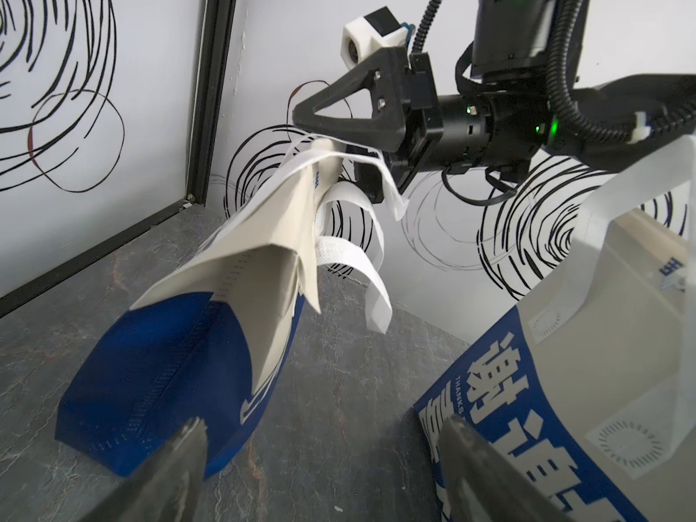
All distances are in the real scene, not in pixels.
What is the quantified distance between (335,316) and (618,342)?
340 millimetres

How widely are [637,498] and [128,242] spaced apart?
1.812 feet

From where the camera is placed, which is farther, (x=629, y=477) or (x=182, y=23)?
(x=182, y=23)

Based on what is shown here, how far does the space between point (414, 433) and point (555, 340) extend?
0.219 meters

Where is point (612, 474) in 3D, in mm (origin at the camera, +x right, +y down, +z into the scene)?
(155, 119, 187)

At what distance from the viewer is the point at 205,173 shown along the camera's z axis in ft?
1.836

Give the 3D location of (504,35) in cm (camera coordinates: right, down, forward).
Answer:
(11.2, -15.3, 22.5)

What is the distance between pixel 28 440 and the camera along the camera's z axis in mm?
210

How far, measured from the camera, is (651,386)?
174mm

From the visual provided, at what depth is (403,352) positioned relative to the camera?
48.3 cm

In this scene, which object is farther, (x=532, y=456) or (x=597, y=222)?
(x=532, y=456)

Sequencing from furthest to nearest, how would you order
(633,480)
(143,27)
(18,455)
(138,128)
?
(138,128), (143,27), (18,455), (633,480)

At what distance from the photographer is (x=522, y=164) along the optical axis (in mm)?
274

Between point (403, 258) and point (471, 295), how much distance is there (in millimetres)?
151

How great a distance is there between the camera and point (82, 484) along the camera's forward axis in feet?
0.680

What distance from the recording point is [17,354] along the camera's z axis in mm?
245

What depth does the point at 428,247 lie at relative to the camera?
0.572 m
